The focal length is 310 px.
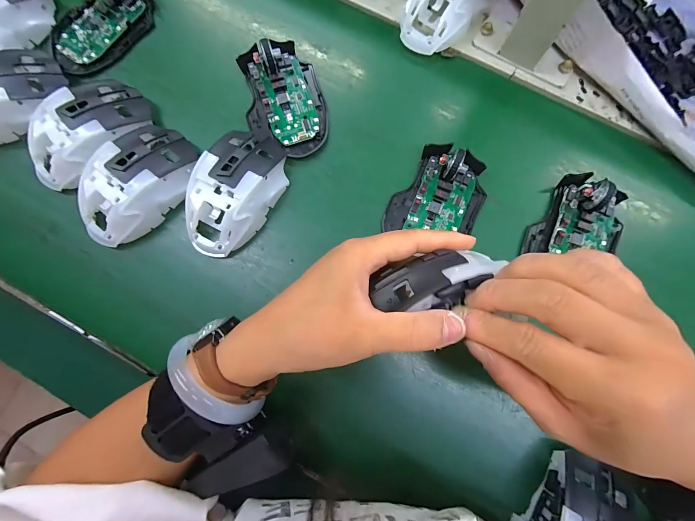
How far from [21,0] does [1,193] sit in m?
0.183

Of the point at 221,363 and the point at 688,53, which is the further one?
the point at 688,53

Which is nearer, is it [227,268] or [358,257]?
[358,257]

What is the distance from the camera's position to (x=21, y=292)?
0.274 meters

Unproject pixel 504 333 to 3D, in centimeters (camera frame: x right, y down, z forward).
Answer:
(7.3, 3.4, 14.4)

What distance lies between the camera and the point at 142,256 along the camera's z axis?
0.280 metres

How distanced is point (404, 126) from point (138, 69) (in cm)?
26.5

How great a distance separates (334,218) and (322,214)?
11 millimetres

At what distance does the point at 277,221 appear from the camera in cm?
27.9

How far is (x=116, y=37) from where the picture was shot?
0.302 meters

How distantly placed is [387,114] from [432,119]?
4.4cm

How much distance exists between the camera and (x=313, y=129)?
285 millimetres

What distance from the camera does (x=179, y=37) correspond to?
1.028ft

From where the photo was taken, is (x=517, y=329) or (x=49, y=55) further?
(x=49, y=55)

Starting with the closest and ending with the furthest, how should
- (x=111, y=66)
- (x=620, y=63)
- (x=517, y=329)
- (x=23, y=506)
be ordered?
(x=517, y=329) → (x=23, y=506) → (x=620, y=63) → (x=111, y=66)

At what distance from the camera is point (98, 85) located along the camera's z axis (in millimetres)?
274

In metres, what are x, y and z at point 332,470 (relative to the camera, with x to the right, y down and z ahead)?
(-0.012, 0.172, 0.253)

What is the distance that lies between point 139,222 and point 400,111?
255 millimetres

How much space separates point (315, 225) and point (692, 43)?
40.7cm

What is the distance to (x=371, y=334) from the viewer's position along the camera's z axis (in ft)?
0.508

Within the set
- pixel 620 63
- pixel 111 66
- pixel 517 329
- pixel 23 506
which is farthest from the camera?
pixel 111 66

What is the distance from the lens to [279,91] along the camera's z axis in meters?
0.289

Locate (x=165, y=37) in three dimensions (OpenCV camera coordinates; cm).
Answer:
(-18.3, -22.4, 31.2)
